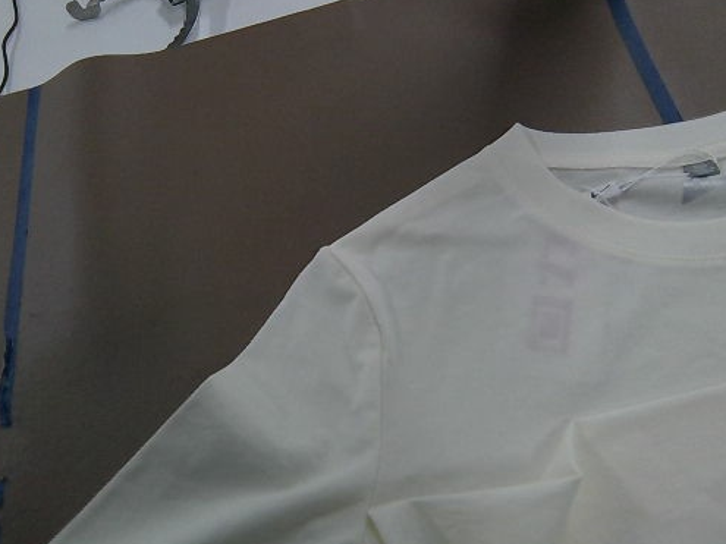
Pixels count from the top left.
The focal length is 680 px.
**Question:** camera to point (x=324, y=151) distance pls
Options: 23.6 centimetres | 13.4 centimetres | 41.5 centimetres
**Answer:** 41.5 centimetres

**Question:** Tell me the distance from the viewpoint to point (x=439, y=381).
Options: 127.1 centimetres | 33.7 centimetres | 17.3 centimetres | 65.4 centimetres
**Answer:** 33.7 centimetres

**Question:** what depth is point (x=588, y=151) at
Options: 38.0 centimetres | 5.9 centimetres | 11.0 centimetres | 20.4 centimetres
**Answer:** 38.0 centimetres

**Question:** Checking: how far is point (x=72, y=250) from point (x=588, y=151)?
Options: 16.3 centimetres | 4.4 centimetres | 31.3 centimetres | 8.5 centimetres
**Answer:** 31.3 centimetres

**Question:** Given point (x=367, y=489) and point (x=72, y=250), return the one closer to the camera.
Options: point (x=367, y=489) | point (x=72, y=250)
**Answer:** point (x=367, y=489)

